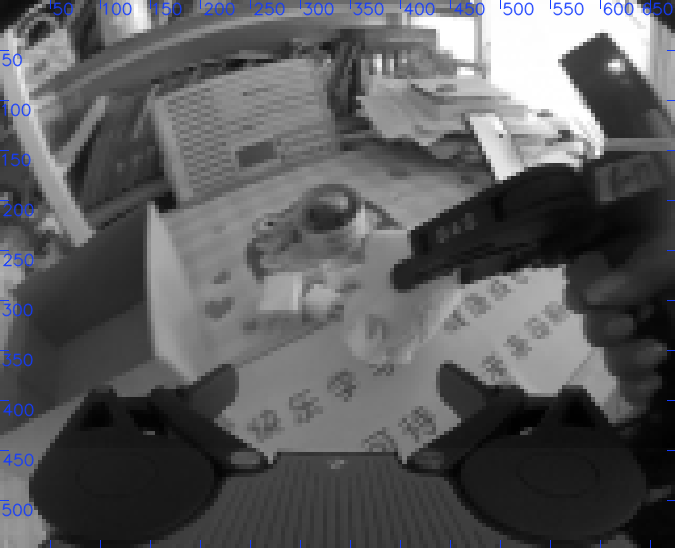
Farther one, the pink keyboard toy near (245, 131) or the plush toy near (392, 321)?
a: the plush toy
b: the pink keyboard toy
b
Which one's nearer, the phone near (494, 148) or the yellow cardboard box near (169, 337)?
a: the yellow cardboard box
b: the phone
a
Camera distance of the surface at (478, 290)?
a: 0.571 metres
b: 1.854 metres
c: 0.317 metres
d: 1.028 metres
c
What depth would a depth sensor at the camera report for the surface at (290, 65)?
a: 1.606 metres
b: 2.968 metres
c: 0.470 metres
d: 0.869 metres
c
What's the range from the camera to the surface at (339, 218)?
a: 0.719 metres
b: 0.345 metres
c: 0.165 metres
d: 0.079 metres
b
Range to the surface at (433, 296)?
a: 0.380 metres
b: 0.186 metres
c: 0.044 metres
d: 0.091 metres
b
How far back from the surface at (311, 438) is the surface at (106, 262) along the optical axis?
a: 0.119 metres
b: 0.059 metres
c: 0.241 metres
b
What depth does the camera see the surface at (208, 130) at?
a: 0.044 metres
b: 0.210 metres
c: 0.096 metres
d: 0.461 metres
d
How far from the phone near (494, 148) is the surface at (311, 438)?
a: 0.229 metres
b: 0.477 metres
b
